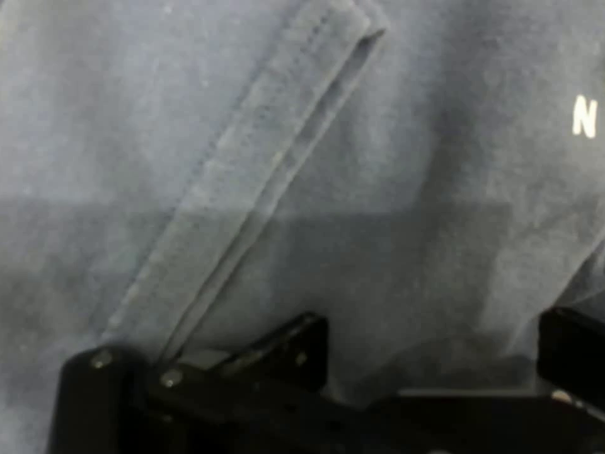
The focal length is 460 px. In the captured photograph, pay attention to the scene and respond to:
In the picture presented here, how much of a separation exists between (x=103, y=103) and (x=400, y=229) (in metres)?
0.083

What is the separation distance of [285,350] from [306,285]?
22 millimetres

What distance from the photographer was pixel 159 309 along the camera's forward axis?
12.2cm

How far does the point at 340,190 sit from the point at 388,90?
0.029 metres

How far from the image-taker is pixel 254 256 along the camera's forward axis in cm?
12.3

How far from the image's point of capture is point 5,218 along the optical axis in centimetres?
12.3

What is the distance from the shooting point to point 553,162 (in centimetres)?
12.2

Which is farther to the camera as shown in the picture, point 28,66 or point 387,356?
point 28,66

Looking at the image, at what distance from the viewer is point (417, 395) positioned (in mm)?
86

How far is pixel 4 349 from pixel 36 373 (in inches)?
0.43

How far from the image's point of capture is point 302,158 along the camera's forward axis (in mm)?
119

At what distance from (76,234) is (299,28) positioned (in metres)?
0.077

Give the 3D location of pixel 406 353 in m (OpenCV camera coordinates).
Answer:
(0.023, 0.027, 0.099)

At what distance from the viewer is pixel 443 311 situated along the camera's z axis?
12.6 cm

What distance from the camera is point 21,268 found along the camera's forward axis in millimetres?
124

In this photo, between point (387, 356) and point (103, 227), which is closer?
point (387, 356)

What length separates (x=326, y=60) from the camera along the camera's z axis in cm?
11.3

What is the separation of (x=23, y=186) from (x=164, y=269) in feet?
0.138

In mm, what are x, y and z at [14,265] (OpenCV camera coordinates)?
(-75, 10, 124)

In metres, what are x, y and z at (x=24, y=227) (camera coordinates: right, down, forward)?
(-0.072, 0.000, 0.123)
